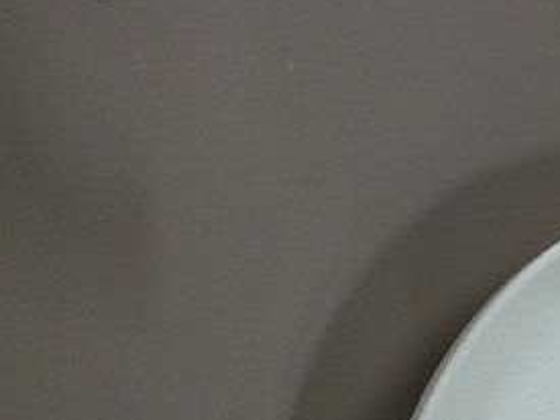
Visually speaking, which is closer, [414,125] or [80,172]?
[80,172]

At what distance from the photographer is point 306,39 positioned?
245 millimetres

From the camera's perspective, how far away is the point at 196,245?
0.239 m

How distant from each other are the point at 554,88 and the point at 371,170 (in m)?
0.064

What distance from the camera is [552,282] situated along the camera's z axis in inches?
10.09

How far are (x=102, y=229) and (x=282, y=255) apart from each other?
4.5 centimetres

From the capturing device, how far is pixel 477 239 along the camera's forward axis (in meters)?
0.264

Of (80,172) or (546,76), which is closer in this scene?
(80,172)

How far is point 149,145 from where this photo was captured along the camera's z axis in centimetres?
23.4

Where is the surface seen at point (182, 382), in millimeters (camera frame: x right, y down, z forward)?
(-23, 41, 239)

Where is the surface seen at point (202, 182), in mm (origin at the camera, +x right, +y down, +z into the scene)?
(-19, -7, 238)

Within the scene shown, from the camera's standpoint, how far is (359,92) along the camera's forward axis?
251 millimetres

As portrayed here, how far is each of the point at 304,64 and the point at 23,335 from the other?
0.093 meters

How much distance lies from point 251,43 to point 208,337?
74 mm

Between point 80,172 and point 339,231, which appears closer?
point 80,172

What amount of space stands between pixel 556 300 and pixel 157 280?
0.111 m

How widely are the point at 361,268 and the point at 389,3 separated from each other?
0.072 meters

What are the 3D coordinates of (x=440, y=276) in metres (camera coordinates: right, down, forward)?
(0.044, 0.018, 0.261)

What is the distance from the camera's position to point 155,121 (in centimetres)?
23.4

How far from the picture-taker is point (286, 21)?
24.3cm

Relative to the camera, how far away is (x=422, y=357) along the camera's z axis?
0.260 meters
